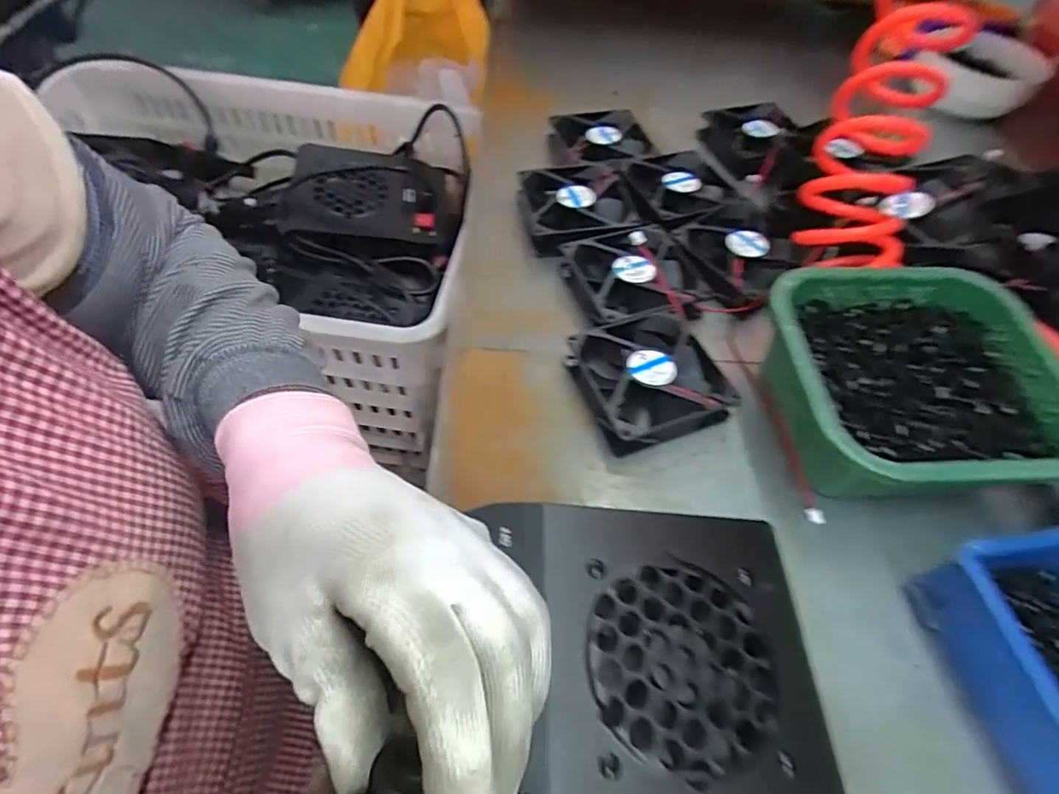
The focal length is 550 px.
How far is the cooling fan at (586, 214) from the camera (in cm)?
49.6
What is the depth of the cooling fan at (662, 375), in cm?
38.6
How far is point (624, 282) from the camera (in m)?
0.431
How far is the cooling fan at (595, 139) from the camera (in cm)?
56.3
